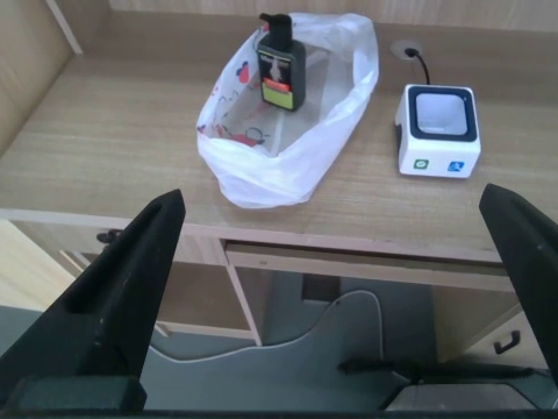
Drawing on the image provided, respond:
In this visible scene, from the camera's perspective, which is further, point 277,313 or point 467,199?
point 277,313

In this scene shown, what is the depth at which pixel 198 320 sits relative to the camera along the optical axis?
3.397ft

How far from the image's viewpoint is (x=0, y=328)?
1.205 metres

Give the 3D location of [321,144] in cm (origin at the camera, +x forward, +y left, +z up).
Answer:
(46.3, -5.0, 7.6)

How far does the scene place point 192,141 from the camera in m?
0.578

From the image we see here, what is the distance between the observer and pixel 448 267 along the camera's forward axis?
0.529 metres

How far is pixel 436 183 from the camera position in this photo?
0.520 meters

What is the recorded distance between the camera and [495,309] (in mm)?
753

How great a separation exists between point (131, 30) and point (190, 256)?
1.495 ft

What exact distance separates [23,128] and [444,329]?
1038mm

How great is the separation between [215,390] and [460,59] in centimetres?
97.4

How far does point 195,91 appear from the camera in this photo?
64.4 centimetres

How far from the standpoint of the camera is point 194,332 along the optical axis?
1124 millimetres

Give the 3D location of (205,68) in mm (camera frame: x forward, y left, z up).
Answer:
(678, 127, 242)

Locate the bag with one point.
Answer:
[272, 157]

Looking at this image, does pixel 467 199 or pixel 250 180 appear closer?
pixel 250 180

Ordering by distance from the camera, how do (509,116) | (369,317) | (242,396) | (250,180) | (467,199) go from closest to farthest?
1. (250,180)
2. (467,199)
3. (509,116)
4. (242,396)
5. (369,317)

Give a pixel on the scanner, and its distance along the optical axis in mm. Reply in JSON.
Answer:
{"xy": [436, 114], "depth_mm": 507}

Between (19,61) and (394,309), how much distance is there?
1.059 metres
